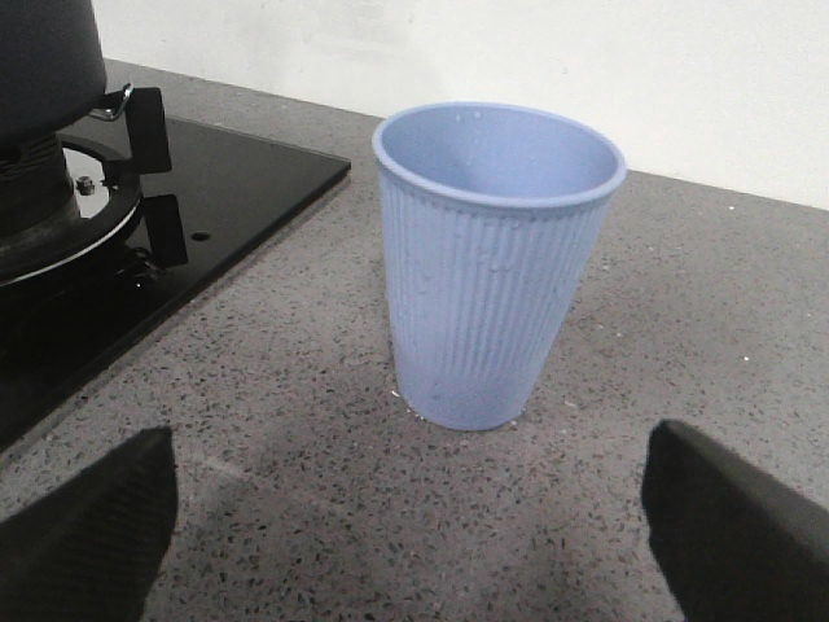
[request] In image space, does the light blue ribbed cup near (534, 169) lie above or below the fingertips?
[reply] above
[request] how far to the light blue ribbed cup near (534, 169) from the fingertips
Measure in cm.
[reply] 14.1 centimetres
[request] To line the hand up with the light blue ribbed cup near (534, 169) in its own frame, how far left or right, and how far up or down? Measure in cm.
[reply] 4.2 centimetres to the right, 3.4 centimetres up
